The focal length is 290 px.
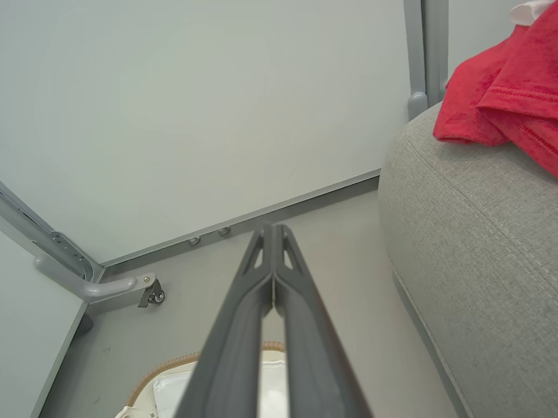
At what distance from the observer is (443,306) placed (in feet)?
0.945

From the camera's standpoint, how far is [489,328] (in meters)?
0.222

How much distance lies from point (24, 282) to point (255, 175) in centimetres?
57.8

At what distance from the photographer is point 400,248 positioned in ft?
1.252

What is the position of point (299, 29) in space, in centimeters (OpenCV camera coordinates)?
(3.7, -32.9, 51.7)

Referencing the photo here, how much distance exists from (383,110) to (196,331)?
0.647m

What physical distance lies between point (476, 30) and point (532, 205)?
508mm

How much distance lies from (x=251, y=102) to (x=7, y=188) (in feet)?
2.079

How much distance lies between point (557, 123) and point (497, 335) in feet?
0.519

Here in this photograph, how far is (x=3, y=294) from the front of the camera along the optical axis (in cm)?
54.0

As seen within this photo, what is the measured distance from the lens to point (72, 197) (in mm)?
681

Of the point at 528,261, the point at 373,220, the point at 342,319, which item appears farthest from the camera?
the point at 373,220

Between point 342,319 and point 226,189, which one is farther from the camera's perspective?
point 226,189

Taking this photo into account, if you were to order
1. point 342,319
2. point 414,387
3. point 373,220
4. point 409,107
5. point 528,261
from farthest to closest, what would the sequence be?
point 373,220, point 409,107, point 342,319, point 414,387, point 528,261

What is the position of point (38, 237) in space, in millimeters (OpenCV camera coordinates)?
(-619, 74, 684)

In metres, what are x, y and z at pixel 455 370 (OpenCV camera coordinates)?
(0.189, 0.173, 0.308)

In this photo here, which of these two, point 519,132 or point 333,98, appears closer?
point 519,132

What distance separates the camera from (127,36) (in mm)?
490

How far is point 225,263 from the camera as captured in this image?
2.534 feet

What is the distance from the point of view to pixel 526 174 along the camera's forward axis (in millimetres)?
230

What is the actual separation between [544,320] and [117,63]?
0.676 m

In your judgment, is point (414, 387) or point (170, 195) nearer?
point (414, 387)

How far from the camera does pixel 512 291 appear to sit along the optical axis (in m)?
0.206
